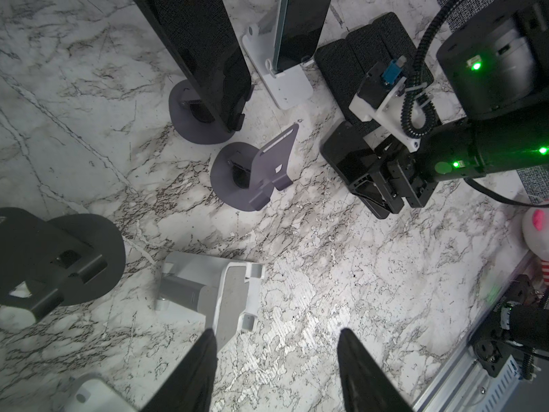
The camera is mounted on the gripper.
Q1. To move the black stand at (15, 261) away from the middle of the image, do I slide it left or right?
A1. Left.

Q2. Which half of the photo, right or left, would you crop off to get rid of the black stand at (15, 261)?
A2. Left.

